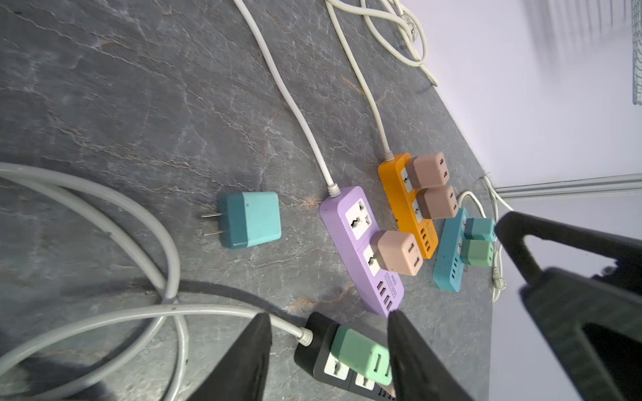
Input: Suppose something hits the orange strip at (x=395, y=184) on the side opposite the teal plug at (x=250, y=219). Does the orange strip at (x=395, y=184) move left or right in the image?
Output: left
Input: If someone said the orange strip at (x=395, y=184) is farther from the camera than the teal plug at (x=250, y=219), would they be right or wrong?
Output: right
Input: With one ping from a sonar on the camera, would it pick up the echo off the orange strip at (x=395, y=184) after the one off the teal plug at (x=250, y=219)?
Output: yes
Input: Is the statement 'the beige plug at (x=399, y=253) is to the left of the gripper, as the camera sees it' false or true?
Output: false
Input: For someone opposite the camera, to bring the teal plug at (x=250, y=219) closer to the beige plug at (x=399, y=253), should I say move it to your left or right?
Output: left
